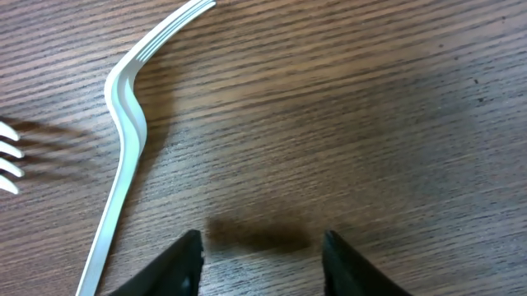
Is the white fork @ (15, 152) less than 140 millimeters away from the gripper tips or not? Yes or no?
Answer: yes
